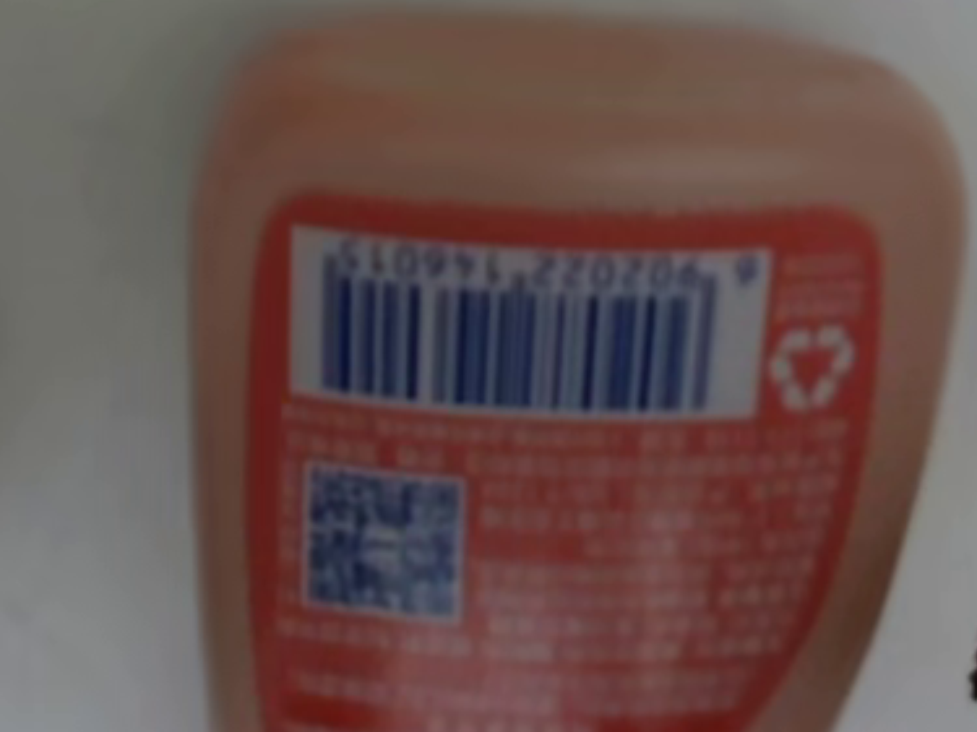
| tool tip to the bottle at (577, 389) | 1 inch |
